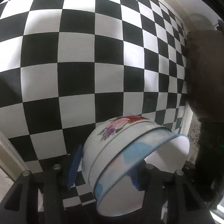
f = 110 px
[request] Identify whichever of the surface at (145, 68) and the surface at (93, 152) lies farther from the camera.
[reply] surface at (145, 68)
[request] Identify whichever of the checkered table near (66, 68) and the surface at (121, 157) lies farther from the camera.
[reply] checkered table near (66, 68)
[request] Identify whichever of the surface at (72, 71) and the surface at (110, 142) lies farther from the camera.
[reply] surface at (72, 71)
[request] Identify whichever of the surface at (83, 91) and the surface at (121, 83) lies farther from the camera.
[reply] surface at (121, 83)
